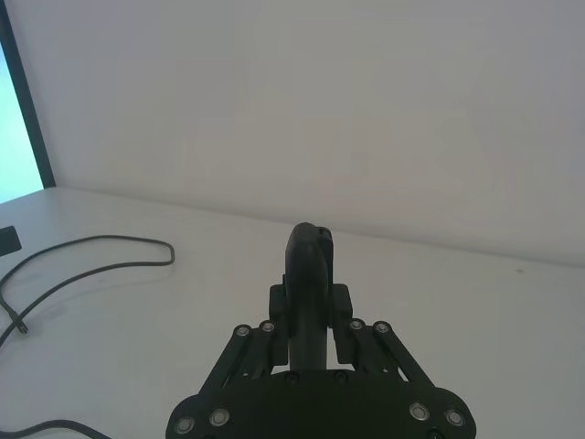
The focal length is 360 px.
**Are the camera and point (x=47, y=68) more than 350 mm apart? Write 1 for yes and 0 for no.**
1

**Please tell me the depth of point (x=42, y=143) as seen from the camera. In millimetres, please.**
767 mm.

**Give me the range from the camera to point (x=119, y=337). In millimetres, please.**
366 mm.

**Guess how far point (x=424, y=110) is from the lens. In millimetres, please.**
486 mm.

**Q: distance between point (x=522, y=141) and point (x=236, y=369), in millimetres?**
486 mm.

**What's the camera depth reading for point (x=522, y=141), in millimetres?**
461 mm.

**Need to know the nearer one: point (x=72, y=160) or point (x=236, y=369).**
Point (x=236, y=369).

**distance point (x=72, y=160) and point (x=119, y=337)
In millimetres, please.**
542 mm.

